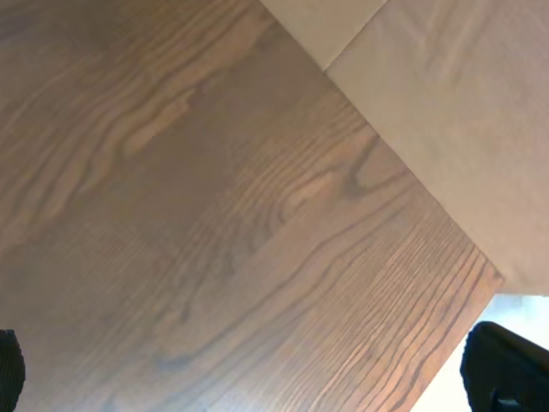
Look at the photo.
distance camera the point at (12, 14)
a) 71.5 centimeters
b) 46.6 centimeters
b)
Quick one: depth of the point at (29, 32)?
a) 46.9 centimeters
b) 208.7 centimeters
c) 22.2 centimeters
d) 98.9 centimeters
a)
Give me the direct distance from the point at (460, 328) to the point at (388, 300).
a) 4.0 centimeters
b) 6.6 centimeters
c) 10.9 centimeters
c)
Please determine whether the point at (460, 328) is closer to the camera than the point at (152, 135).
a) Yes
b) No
b)
